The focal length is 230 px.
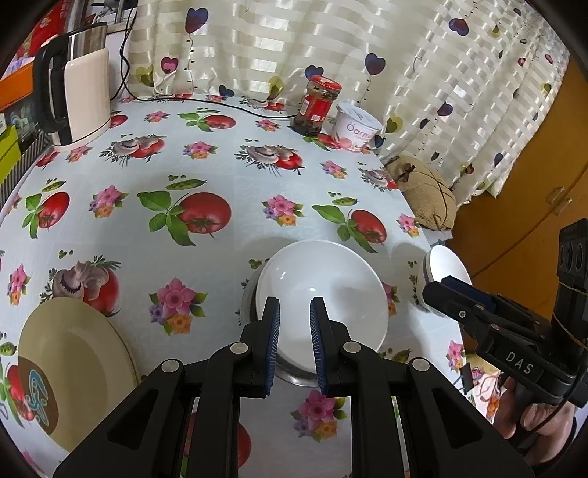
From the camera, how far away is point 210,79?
40.7 cm

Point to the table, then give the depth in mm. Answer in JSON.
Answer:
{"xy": [235, 177], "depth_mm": 311}

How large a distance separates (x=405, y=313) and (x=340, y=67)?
0.561 metres

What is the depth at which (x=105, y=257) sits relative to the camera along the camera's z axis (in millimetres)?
186

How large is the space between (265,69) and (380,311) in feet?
1.809

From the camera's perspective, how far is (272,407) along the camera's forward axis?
168mm

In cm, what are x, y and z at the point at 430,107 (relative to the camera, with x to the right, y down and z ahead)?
(40.7, -41.1, 48.1)

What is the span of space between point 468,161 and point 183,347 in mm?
1029

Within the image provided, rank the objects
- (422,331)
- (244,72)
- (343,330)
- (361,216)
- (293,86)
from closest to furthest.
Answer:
(343,330) → (422,331) → (361,216) → (244,72) → (293,86)

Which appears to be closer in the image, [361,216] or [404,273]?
[404,273]

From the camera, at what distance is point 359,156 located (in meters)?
0.486

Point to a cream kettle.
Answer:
(77,96)

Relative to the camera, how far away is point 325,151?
442mm

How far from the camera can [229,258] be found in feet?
0.783

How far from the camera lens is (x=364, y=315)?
7.18 inches

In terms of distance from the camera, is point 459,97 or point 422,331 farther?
point 459,97

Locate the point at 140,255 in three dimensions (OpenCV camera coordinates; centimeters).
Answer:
(-16.2, 0.9, 20.4)

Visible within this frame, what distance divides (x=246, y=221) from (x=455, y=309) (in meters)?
0.239

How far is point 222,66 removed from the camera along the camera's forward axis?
1.232 ft

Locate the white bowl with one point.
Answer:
[323, 294]

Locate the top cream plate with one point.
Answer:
(70, 368)
